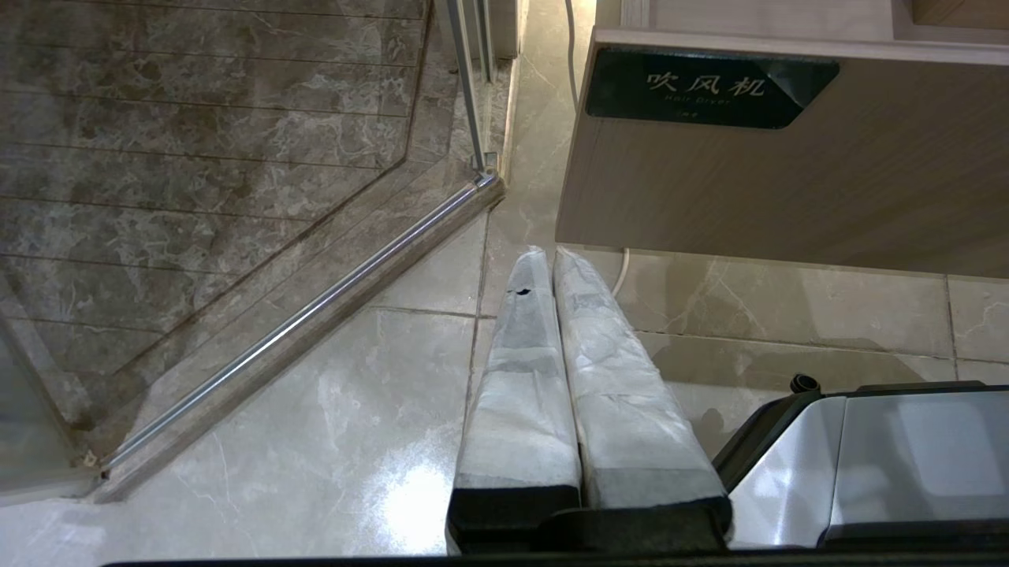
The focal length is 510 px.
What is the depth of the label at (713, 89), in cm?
22.3
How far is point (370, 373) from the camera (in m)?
0.623
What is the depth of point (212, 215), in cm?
66.0
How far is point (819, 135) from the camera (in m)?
0.249
